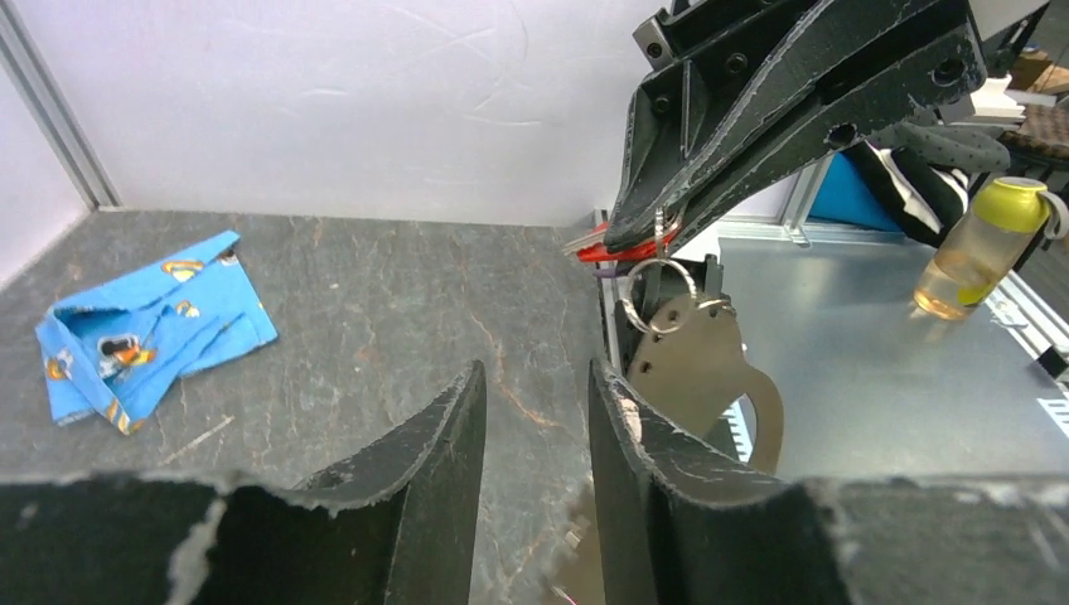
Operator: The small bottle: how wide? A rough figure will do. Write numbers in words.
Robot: Seventy-five millimetres.
